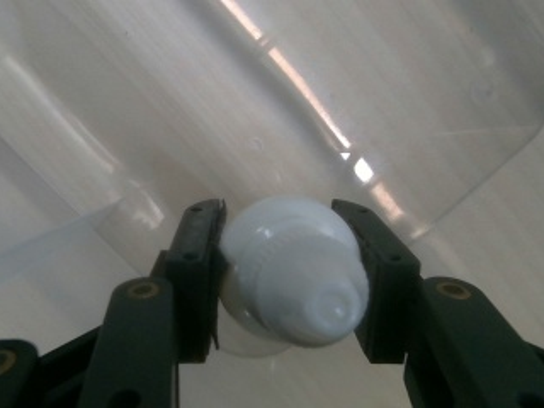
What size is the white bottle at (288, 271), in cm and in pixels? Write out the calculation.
True span ≈ 3.0 cm
Edge pixels: (226, 271), (364, 271)
Span in pixels = 364 - 226 = 138 px
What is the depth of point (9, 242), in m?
0.147
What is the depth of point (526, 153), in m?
0.152
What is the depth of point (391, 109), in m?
0.145
